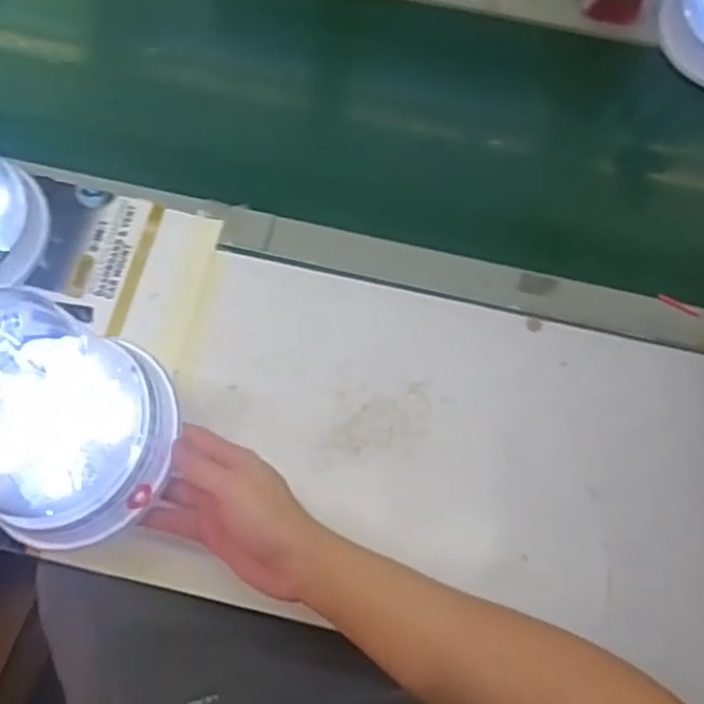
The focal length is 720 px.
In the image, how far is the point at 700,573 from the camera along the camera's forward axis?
2.129 feet

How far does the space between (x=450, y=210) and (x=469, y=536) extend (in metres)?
0.48

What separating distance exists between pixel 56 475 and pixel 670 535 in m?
0.50

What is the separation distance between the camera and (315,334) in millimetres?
654

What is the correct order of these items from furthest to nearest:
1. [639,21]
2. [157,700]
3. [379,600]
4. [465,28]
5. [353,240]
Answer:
[465,28] → [639,21] → [353,240] → [157,700] → [379,600]

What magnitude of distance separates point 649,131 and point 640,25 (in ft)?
0.45

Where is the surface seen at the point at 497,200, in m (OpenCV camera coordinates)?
(0.187, -0.198, 0.933)

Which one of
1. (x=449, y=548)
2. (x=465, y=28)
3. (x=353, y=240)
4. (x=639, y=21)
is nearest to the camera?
(x=449, y=548)

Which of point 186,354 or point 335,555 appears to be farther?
point 186,354

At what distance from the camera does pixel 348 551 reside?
0.46m

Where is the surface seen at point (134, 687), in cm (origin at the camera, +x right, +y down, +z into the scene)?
(-16.2, 24.4, 55.3)

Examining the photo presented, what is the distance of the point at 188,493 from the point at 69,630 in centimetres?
18.3

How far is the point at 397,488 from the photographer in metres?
0.63

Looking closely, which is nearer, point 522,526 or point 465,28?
point 522,526

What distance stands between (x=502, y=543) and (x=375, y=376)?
16.9 centimetres

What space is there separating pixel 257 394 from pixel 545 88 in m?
0.52

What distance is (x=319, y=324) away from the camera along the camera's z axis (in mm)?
656

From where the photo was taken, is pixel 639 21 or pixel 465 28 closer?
pixel 639 21

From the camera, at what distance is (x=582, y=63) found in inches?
32.37

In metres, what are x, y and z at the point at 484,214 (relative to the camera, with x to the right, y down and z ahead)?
(0.172, -0.183, 0.948)

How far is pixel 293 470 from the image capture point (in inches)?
24.61

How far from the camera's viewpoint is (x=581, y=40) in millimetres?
815

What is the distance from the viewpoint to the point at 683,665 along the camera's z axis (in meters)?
0.62
